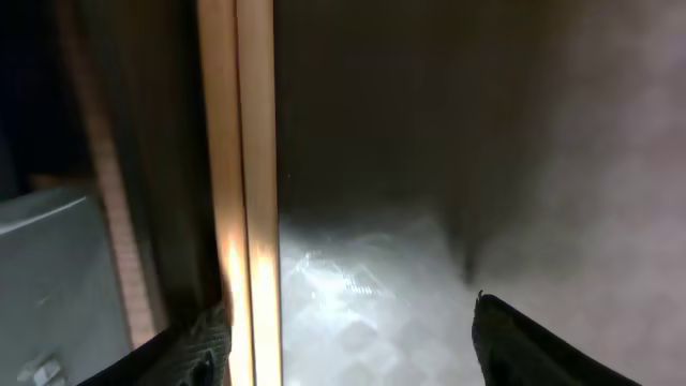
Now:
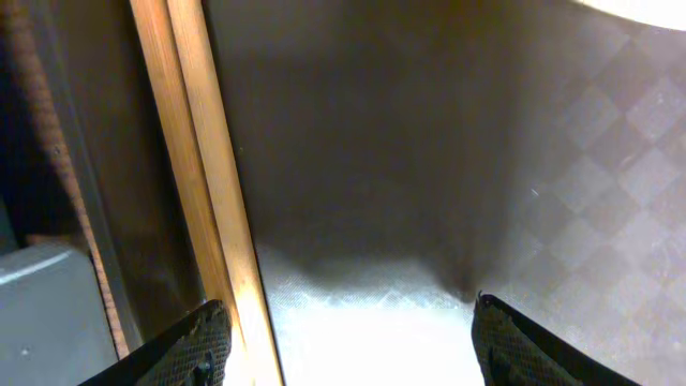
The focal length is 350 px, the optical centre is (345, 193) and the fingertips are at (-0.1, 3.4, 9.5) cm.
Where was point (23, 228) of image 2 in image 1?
[26, 170]
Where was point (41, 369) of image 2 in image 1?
[56, 318]
